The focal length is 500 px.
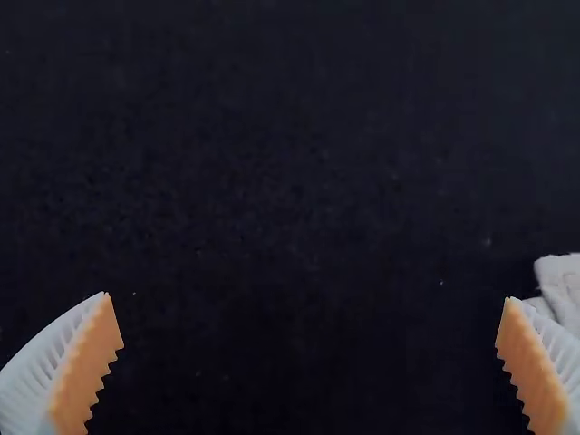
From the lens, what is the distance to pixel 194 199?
0.679 ft

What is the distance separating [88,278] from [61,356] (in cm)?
9.4

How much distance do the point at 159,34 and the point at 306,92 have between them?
0.09 m

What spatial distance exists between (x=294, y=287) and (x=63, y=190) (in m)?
0.11

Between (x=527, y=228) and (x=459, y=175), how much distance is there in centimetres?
4.7

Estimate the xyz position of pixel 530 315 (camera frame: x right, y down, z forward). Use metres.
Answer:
(0.054, 0.022, 0.112)

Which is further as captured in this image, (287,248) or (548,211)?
(548,211)

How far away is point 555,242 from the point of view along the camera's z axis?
0.24m

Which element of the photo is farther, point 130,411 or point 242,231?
point 242,231

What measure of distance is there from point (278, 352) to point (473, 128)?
16.5 centimetres

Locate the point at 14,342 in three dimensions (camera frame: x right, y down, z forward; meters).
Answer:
(-0.120, 0.047, 0.161)

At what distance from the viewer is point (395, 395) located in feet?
0.62

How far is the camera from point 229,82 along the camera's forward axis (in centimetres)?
23.9

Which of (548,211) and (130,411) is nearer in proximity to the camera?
(130,411)

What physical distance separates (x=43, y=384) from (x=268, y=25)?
0.23 metres

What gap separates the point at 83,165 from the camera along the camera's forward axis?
0.20 m

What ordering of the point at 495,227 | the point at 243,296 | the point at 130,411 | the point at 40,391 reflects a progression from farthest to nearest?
1. the point at 495,227
2. the point at 243,296
3. the point at 130,411
4. the point at 40,391

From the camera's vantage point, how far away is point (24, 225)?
18.3 centimetres

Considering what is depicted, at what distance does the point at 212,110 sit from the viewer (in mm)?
229

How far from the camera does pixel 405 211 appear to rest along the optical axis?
228 mm

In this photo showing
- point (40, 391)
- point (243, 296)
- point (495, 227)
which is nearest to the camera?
point (40, 391)

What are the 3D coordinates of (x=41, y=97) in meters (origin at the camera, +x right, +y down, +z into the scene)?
(-0.139, -0.066, 0.212)

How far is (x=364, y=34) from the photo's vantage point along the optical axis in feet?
0.91
